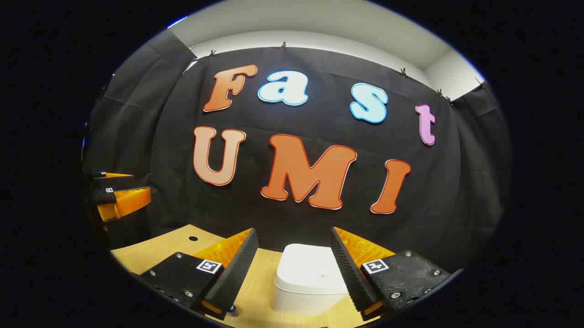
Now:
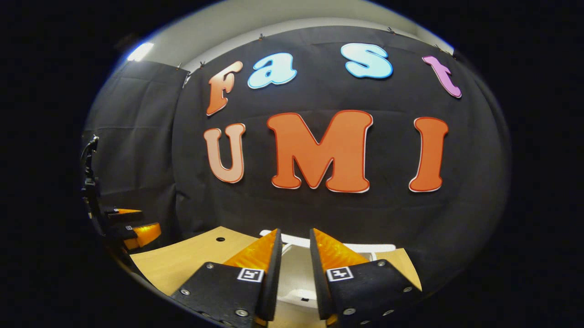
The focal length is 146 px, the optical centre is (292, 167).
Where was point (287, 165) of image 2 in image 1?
[279, 179]
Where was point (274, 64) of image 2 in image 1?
[289, 83]
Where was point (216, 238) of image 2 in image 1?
[188, 237]
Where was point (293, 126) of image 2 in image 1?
[293, 148]
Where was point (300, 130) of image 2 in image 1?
[298, 153]
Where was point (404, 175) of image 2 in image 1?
[368, 200]
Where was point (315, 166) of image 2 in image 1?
[303, 184]
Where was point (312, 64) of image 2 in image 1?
[323, 94]
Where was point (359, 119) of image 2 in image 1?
[347, 154]
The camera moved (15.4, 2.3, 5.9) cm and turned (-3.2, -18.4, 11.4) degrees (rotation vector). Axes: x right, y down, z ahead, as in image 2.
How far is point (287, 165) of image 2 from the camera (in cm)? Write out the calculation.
In image 1: (279, 179)
Lens distortion: small
Without the rotation = (279, 179) rotated by (3.2, 18.4, -11.4) degrees = (328, 169)
Shift in x = 328 − 287 = 41 px
Pixels from centre = 328 − 292 = 36 px
Depth = (focal length × move right − pixels from centre × move ahead) ÷ shift = (146 × 15.4 − 36 × 5.9) ÷ 41 = (2248.4 − 212.4) ÷ 41 = 2036 ÷ 41 = 49.7 cm
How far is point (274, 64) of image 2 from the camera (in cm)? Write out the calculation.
In image 1: (289, 83)
Lens distortion: too large to triangulate
Depth ≈ 50.1 cm
